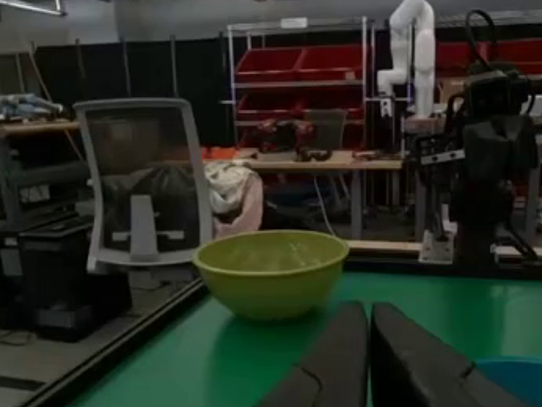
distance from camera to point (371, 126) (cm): 351.2
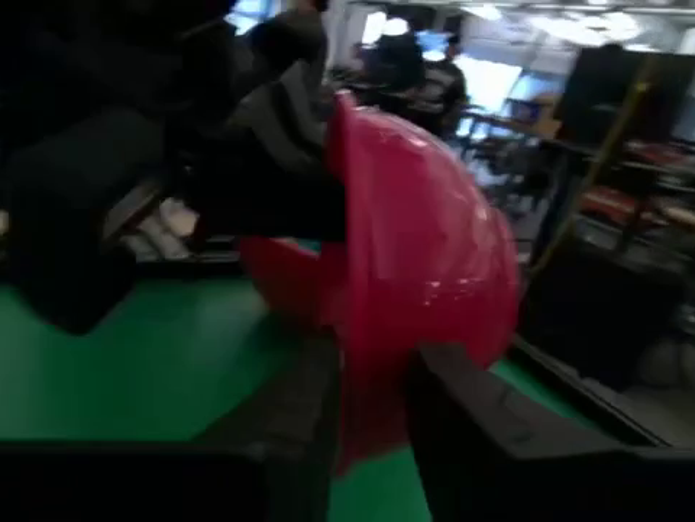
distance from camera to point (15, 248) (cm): 11.0
